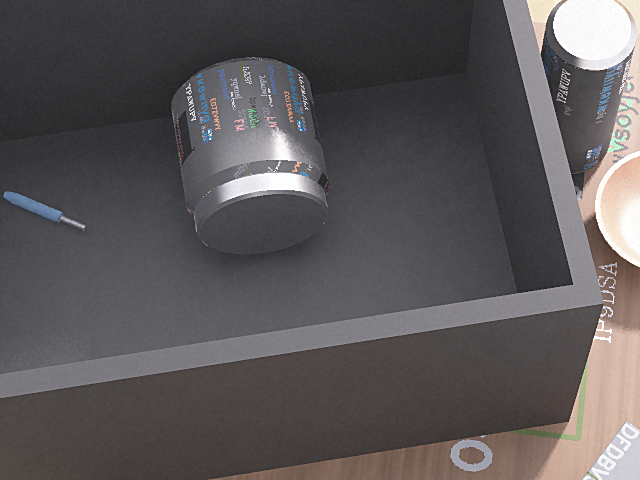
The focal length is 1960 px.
The jar at <250, 155> — depth?
1147 millimetres.

Along the viewing direction, how far away is the can at <587, 73>?
1129 millimetres.

I need to know: is the plug at <41, 209> over 3000 millimetres from the camera?
Nope.

Which one is closer to the lens, the spot at <5, 231> or the spot at <205, 395>, in this image?
The spot at <205, 395>.

Checking: how far is the jar at <250, 155> from the spot at <127, 325>?
136 millimetres.

How far into the scene is the spot at <389, 45>, counting from the camera?
1227 millimetres.

please estimate depth for the spot at <168, 439>
1084 millimetres.

distance from the can at <587, 73> to the plug at <41, 209>?
350 millimetres.

